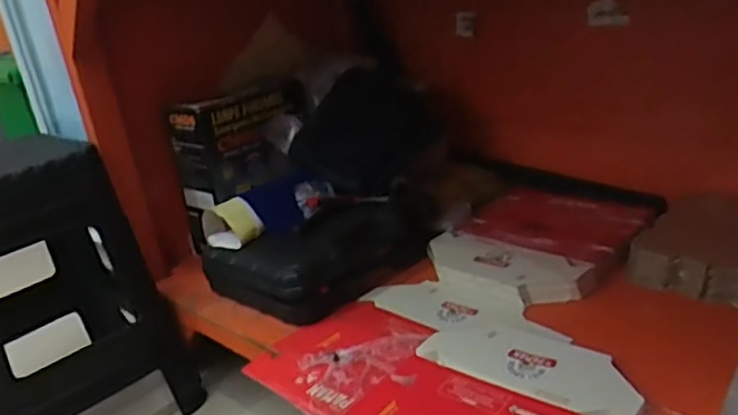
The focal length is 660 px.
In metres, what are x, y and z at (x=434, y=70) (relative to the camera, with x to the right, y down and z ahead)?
(0.145, -0.304, 1.468)

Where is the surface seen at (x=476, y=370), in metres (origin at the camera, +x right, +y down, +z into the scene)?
(0.139, 0.212, 0.855)

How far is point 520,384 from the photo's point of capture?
809mm

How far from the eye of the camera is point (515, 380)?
0.814 meters

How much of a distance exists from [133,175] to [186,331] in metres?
0.297

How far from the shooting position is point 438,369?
0.854m

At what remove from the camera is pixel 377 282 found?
1.143 metres

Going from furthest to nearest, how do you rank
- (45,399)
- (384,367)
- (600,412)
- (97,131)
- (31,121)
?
(31,121) → (97,131) → (45,399) → (384,367) → (600,412)

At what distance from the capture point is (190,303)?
1183 millimetres

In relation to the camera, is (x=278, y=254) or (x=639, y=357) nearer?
(x=639, y=357)

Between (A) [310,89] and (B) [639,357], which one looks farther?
(A) [310,89]

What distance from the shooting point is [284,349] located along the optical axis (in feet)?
3.190

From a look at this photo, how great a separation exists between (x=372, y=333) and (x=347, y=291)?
12.3cm

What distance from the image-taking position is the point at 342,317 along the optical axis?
1062 millimetres

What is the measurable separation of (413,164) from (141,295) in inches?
20.74

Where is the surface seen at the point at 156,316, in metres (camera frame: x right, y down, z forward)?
(-0.370, 0.189, 1.149)

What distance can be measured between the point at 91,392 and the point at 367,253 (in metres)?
0.508

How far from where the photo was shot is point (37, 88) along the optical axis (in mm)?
1814

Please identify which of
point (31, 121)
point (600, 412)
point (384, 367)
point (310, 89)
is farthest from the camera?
point (31, 121)

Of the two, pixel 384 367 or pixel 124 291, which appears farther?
pixel 124 291

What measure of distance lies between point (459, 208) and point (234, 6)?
0.641m

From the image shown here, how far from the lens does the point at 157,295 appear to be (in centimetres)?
115.1

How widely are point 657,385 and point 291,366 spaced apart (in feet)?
1.605
